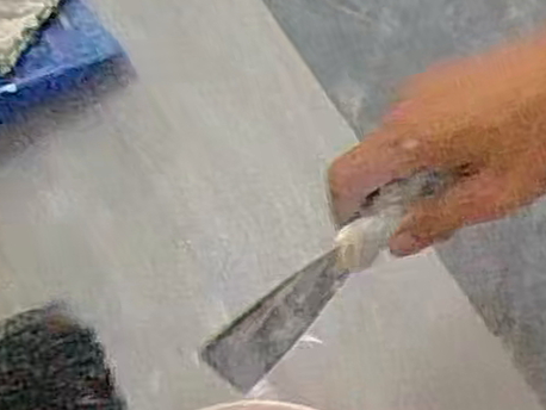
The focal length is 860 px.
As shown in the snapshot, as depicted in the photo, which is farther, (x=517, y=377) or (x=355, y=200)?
(x=517, y=377)

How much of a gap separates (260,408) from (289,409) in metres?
0.019

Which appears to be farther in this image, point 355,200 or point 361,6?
point 361,6

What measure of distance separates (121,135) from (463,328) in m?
0.297

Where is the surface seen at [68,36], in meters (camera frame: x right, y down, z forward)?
(-0.160, -0.133, 0.711)

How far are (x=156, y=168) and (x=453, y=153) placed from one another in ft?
1.062

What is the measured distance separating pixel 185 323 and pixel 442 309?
0.187 m

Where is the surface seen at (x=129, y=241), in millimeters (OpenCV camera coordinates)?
(-105, 27, 652)

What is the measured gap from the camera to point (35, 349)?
0.600m

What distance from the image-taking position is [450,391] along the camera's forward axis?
1.963ft

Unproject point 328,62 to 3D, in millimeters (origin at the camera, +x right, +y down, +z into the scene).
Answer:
(46, -116, 711)

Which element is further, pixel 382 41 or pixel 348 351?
pixel 382 41

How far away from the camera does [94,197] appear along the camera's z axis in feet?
2.174

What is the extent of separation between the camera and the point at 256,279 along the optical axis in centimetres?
64.5

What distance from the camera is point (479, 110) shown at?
15.44 inches

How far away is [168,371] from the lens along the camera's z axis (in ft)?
2.044

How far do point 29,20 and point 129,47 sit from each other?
0.084 m

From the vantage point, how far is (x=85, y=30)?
28.06 inches

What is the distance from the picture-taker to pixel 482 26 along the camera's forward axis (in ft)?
2.333

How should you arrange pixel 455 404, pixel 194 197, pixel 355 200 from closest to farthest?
pixel 355 200 → pixel 455 404 → pixel 194 197

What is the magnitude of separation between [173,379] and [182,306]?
0.174 feet

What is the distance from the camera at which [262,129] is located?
689 mm

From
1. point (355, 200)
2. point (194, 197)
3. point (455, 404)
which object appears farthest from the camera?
point (194, 197)
